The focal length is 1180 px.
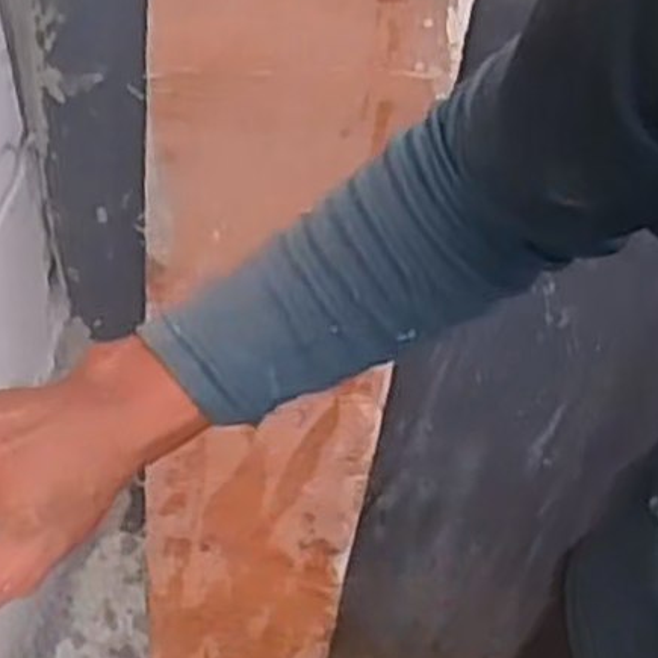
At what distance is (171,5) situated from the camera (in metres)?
0.702

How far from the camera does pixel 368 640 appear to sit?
1465 millimetres

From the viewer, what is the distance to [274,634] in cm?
96.7

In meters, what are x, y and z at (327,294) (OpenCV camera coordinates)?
(-0.001, -0.015, 0.505)

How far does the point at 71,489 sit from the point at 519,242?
0.213 m

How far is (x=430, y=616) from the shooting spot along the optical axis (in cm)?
135.0

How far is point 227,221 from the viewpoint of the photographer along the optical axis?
767 millimetres

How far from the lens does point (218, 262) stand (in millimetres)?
784

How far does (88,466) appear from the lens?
0.479 meters

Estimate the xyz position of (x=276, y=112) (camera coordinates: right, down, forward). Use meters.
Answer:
(-0.034, -0.134, 0.729)

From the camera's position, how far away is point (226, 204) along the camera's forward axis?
761 mm

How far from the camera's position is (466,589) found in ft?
4.195

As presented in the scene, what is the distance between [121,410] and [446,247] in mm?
154

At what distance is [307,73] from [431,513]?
0.583 metres

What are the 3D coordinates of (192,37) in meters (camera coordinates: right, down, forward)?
(-0.083, -0.178, 0.712)
